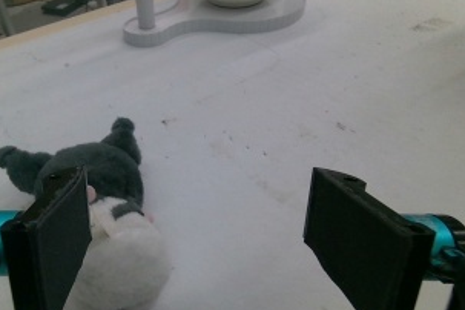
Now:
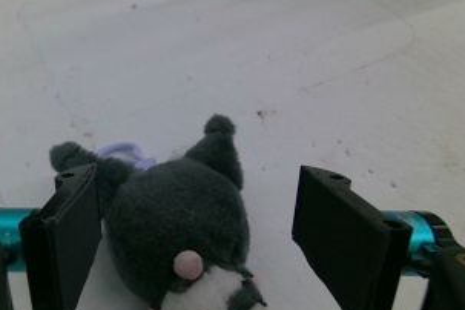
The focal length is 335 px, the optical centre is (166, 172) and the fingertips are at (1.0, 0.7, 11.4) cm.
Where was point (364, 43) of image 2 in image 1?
[242, 67]
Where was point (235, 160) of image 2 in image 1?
[133, 144]
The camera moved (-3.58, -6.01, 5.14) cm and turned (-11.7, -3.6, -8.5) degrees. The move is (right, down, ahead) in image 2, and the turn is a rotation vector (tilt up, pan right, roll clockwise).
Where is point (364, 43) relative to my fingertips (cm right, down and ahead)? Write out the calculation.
In image 1: (242, 67)
Lens distortion: small
Corrected for the turn = (242, 67) rotated by (11.7, 3.6, 8.5) degrees = (294, -1)
Shift in x = 294 - 364 = -70 px
Pixels from centre = 294 - 166 = 128 px
Depth = (focal length × move right - pixels from centre × move ahead) / shift = (335 × (-3.58) - 128 × 5.14) / (-70) = (-1199.3 - 657.92) / (-70) = -1857.22 / (-70) = 26.5 cm
Right of the camera ≈ 15.9 cm
Down from the camera ≈ -10.3 cm
From the fingertips = (right, down, depth) - fingertips = (15.9, -10.3, 26.5) - (1.0, 0.7, 11.4) = (14.9, -11.0, 15.1) cm
Would closing now pinch that exact spot? no
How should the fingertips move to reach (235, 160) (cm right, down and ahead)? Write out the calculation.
In image 1: (133, 144)
Lens distortion: small
Corrected for the turn = (133, 144) rotated by (11.7, 3.6, 8.5) degrees = (163, 70)
Shift in y = 70 - 160 = -90 px
Pixels from centre = 70 - 172 = -102 px
Depth = (focal length × move down - pixels from centre × move ahead) / shift = (335 × (-6.01) - (-102) × 5.14) / (-90) = (-2013.35 - (-524.28)) / (-90) = -1489.07 / (-90) = 16.5 cm
Right of the camera = (x - centre x) × depth / focal length = (235 - 166) × 16.5 / 335 = 3.4 cm
Down from the camera = (y - centre y) × depth / focal length = (160 - 172) × 16.5 / 335 = -0.6 cm
From the fingertips = (right, down, depth) - fingertips = (3.4, -0.6, 16.5) - (1.0, 0.7, 11.4) = (2.4, -1.3, 5.1) cm
Would closing now pinch that exact spot? no
